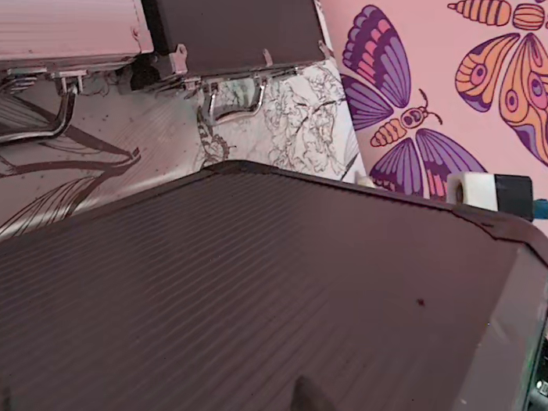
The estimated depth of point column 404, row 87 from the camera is 821 mm.
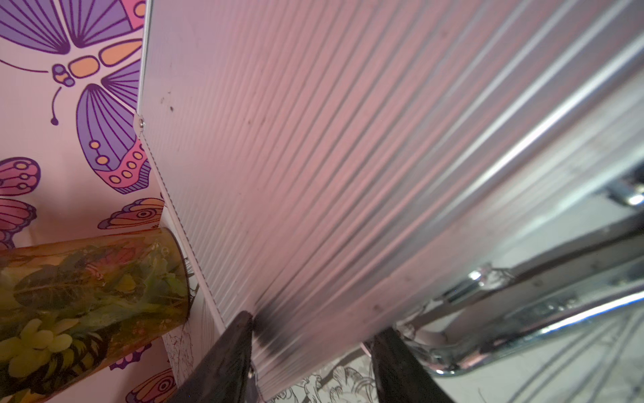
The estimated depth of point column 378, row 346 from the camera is 79 mm.
